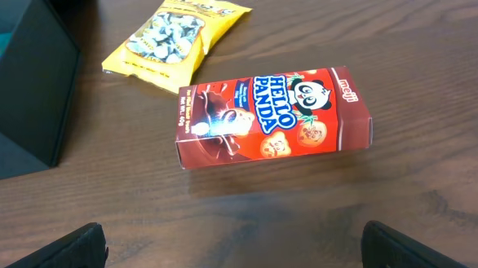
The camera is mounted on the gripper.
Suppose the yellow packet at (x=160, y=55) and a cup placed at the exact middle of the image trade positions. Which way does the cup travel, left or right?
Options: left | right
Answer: left
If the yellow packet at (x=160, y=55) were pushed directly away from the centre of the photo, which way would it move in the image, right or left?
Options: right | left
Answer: left
